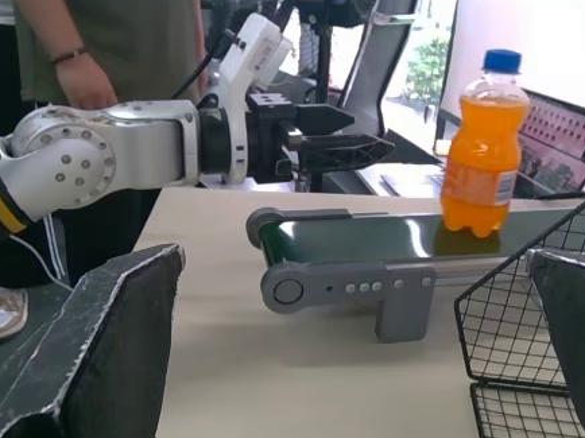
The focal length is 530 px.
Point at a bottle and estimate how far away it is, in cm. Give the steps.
Location: (479, 148)
Edge pixels: (467, 232), (508, 50)
Size in the image = sqrt((508 - 467)**2 + (232 - 50)**2) = 187 px
True size ~ 15.6 cm
Distance = focal length * true size / size in the image = 530 * 15.6 / 187 = 44.2 cm
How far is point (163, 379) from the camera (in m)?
0.090
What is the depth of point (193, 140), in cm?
35.7
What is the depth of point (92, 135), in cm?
32.3
